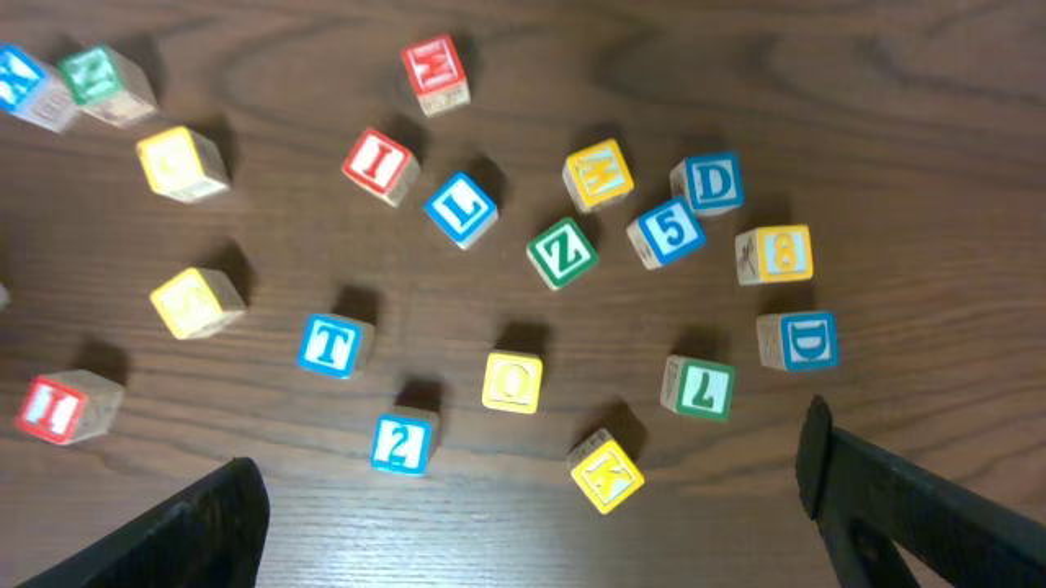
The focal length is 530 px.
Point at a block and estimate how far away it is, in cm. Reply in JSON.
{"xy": [605, 472], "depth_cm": 29.0}
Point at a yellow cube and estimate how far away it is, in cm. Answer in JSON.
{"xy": [180, 155], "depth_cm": 29.1}
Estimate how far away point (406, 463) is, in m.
0.289
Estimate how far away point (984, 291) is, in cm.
32.9
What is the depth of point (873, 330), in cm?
32.7
